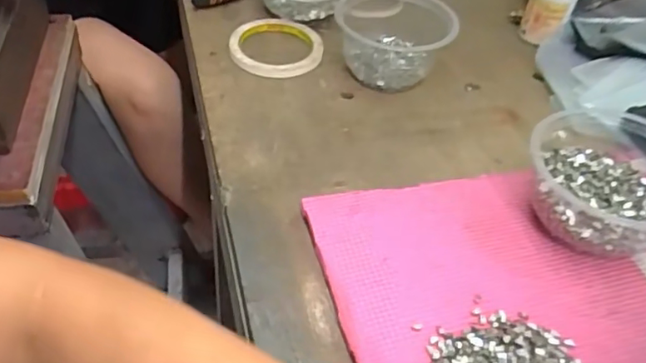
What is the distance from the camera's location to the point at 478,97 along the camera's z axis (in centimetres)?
57.3

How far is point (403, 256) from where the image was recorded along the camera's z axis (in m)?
0.413

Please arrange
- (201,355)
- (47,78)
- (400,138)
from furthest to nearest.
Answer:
(47,78), (400,138), (201,355)

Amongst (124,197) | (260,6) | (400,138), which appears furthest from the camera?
(124,197)

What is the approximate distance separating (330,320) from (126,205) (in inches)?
22.42

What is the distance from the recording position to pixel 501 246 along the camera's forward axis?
0.429m

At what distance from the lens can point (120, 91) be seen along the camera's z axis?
0.752 meters

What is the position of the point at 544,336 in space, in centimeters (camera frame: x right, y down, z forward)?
(13.7, 9.7, 37.6)

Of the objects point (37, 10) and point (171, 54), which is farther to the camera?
point (171, 54)

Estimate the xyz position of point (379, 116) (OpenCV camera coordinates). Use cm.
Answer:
(5.2, -6.1, 53.6)

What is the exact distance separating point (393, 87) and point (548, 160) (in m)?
0.170

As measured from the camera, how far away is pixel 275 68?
0.562 m

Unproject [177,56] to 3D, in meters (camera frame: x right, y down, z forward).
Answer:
(-0.245, -0.212, 0.927)

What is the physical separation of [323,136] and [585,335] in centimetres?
25.1

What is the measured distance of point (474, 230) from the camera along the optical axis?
17.24 inches

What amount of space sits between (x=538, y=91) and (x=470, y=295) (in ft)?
0.906

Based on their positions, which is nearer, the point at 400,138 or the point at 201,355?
the point at 201,355

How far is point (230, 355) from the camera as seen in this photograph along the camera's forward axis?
285 mm

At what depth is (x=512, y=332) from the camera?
0.374 m

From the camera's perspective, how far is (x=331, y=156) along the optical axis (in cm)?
49.4

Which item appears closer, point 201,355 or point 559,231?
point 201,355

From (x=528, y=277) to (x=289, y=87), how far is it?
277 mm

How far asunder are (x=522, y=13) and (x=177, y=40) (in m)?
0.537
